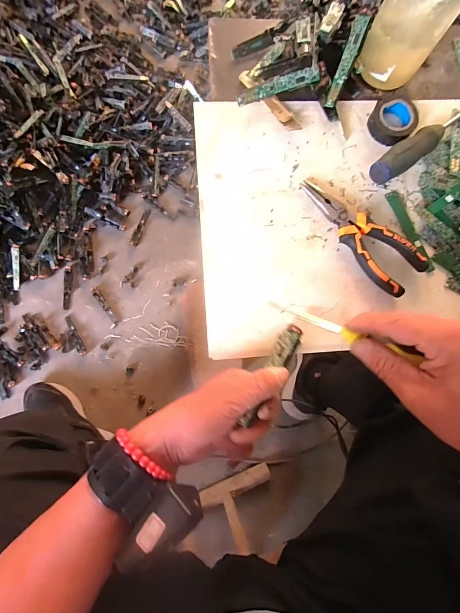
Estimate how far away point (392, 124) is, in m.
0.355
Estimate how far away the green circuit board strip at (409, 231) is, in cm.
35.4
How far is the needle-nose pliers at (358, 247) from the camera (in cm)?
33.4
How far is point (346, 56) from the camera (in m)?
0.350
